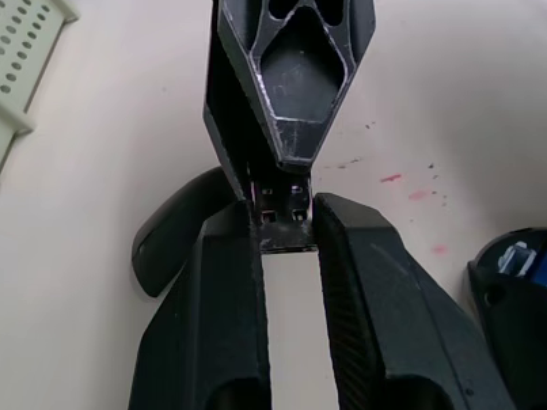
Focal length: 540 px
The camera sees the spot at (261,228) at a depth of 10cm.
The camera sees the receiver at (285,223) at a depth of 10cm.
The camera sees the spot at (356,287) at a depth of 7cm.
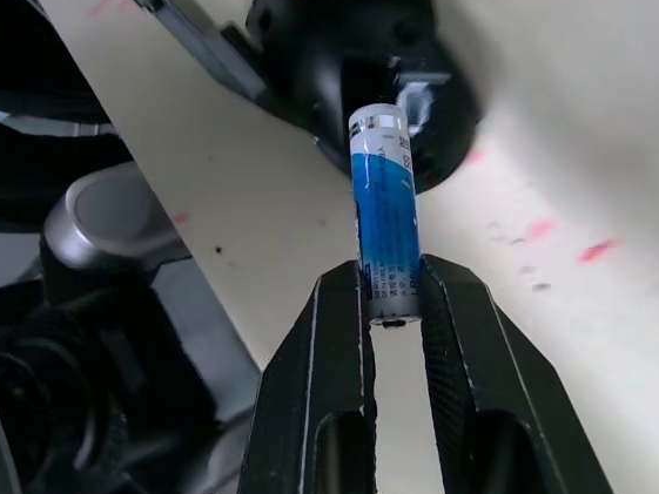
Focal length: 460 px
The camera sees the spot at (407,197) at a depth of 10cm.
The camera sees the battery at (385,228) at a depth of 10cm.
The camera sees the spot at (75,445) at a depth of 28cm.
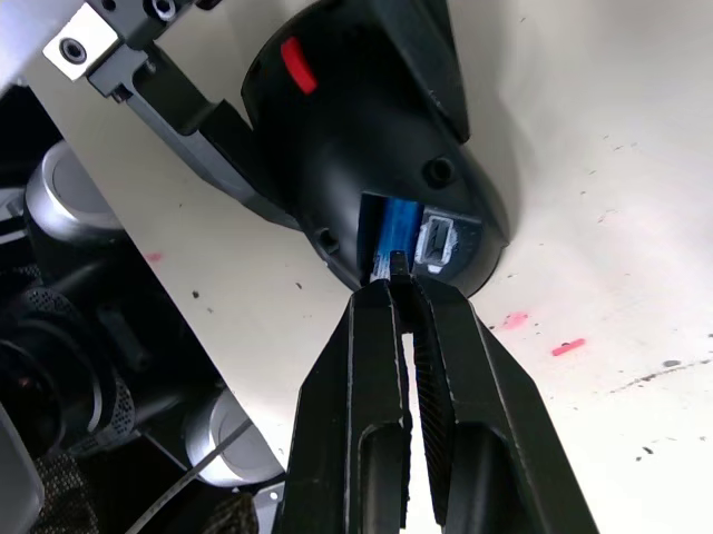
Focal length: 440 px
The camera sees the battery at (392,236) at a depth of 13cm.
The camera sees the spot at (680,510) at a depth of 15cm.
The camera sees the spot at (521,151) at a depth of 14cm.
